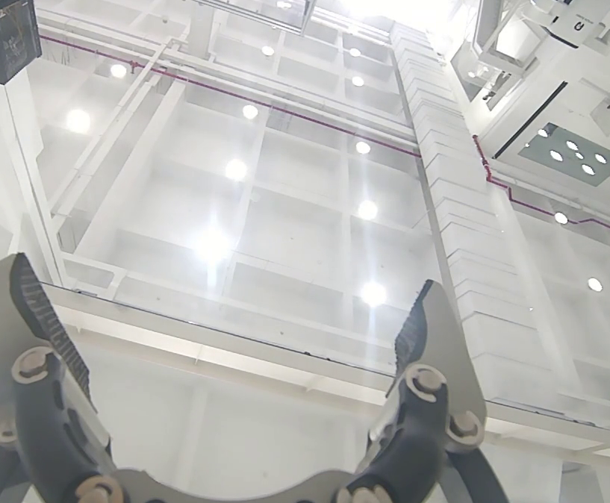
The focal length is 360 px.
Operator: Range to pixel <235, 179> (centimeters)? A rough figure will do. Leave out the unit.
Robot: 378
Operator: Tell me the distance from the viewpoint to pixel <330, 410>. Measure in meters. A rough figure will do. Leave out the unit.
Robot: 2.90
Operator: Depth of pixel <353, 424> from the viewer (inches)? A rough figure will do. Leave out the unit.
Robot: 116
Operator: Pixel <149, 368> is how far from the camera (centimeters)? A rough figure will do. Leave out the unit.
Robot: 265
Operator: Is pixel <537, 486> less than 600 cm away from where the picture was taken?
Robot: yes
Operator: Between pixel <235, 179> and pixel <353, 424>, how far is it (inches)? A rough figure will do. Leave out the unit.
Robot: 102
